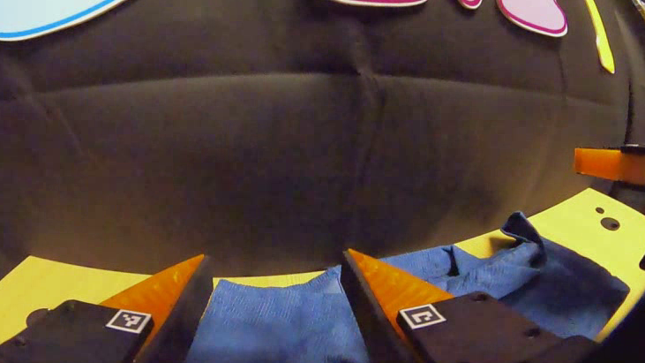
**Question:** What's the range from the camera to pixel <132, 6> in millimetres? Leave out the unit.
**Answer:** 143

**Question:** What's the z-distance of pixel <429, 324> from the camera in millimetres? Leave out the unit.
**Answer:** 76

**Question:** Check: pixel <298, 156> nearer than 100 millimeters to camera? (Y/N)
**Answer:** N

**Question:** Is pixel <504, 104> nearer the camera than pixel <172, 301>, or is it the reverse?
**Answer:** pixel <172, 301>

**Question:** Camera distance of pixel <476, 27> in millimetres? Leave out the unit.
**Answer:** 221

